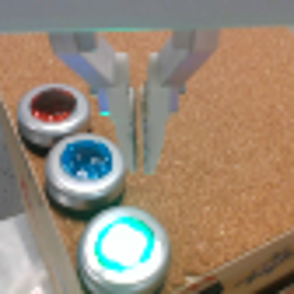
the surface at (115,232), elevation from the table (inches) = 1.5
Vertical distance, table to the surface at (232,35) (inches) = 0.0
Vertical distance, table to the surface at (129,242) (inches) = 1.5
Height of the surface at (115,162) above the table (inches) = 1.6
